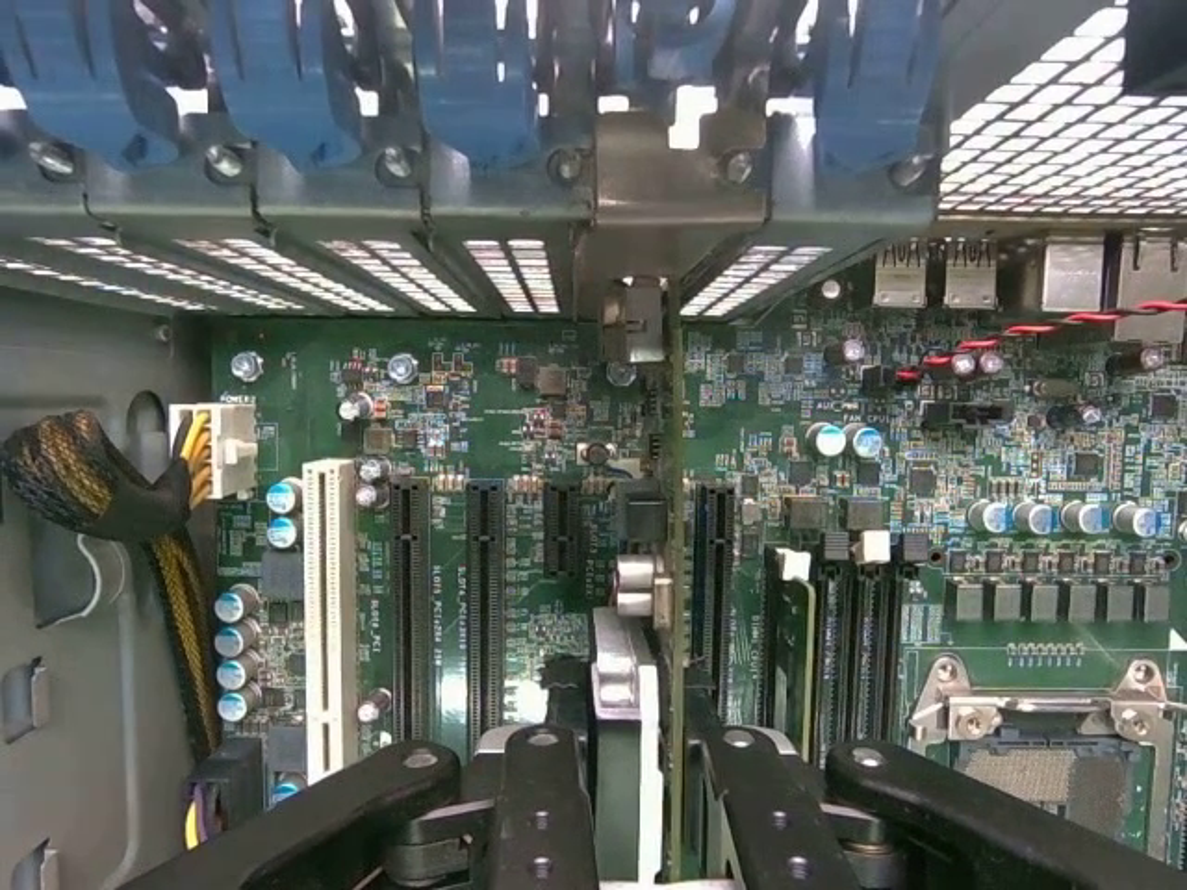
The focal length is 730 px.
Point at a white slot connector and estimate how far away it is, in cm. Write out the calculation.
Pixel: (331, 570)
Edges: (304, 621), (354, 620)
Size in the image = √((354 - 304)² + (621 - 620)²) = 50 px
True size ≈ 1.3 cm
Depth = focal length · true size / size in the image = 730 · 1.3 / 50 = 19.0 cm
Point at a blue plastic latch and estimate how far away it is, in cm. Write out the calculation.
Pixel: (282, 63)
Edges: (223, 92), (349, 69)
Size in the image = √((349 - 223)² + (92 - 69)²) = 128 px
True size ≈ 1.3 cm
Depth = focal length · true size / size in the image = 730 · 1.3 / 128 = 7.4 cm
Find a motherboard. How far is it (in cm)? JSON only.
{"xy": [930, 538], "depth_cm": 19.9}
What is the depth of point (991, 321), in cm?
19.0
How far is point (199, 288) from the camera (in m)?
0.15
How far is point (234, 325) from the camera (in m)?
0.20
